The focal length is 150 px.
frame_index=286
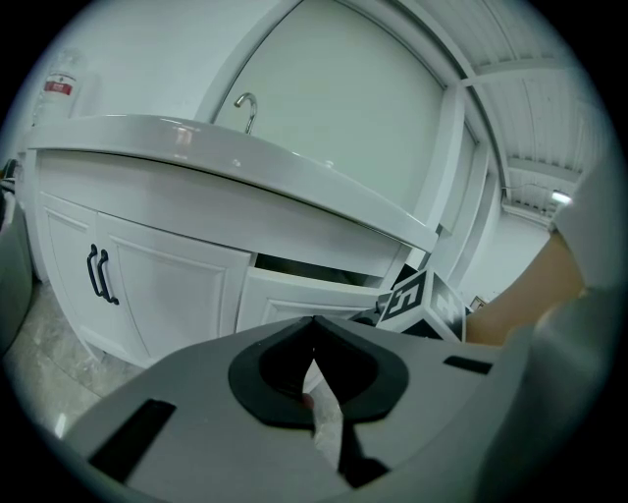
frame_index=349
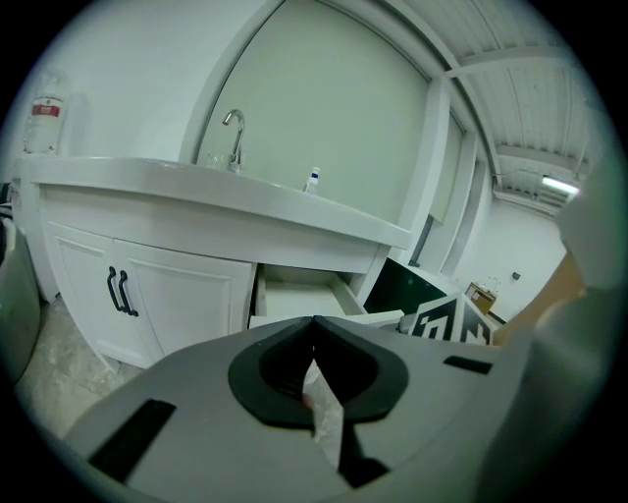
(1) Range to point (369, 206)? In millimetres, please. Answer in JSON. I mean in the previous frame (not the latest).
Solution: {"estimate_mm": 196}
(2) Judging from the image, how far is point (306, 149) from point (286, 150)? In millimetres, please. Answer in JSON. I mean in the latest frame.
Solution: {"estimate_mm": 118}
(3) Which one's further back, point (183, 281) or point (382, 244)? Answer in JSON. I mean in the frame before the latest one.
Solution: {"estimate": "point (382, 244)"}
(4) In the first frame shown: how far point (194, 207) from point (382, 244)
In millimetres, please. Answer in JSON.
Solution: {"estimate_mm": 320}
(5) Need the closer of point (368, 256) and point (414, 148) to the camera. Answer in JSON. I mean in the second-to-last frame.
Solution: {"estimate": "point (368, 256)"}
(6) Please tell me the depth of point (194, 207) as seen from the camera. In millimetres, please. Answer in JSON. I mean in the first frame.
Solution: {"estimate_mm": 161}
